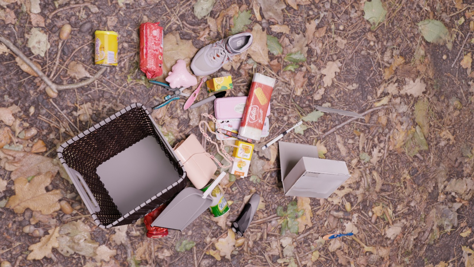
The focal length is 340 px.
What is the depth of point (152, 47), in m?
1.026
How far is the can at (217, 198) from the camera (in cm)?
116.4
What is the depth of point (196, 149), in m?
1.026
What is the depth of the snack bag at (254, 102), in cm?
116.2
